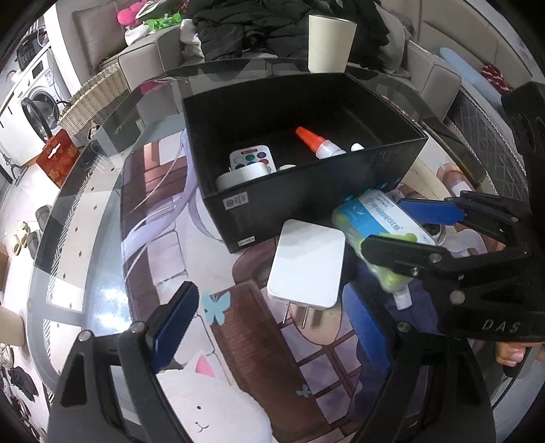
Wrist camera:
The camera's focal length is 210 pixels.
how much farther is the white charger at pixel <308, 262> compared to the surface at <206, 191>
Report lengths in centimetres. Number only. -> 2.8
